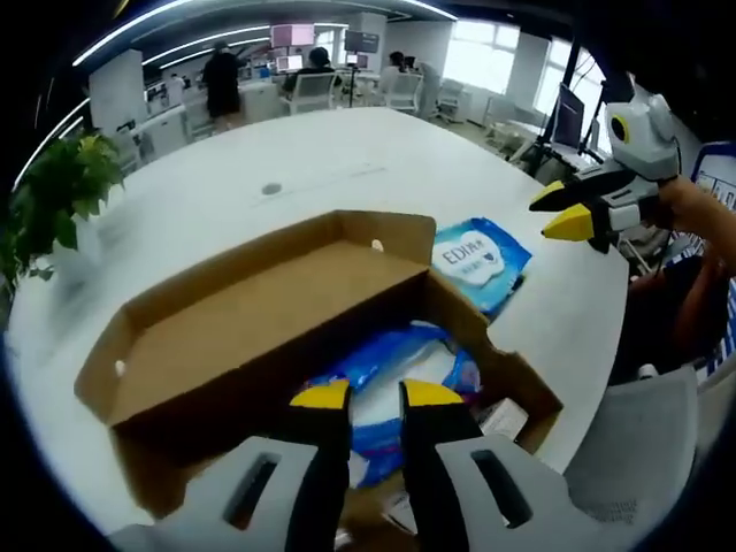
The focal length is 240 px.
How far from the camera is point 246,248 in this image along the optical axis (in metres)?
0.239

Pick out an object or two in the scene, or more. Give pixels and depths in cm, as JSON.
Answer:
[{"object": "soft blue pack", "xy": [397, 374], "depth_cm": 16.4}]

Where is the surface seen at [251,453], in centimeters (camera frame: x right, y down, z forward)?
(-3.6, 5.2, 4.9)

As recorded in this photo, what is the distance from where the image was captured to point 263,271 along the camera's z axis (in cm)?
25.6

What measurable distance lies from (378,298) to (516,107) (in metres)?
4.979

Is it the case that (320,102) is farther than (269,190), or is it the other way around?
(320,102)

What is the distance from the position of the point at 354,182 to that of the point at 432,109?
12.699 feet

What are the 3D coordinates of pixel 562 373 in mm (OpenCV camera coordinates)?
(228, 122, 215)

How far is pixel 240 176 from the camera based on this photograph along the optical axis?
0.428 meters

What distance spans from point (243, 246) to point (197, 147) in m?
0.692

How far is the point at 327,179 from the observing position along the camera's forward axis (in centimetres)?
42.9

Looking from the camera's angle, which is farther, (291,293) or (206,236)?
(206,236)

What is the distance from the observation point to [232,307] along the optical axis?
0.190m

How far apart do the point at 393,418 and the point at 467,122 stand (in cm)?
530.5

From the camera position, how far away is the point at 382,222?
23.2 centimetres

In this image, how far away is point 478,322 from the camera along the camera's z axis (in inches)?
6.29

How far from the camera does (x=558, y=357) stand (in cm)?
23.0
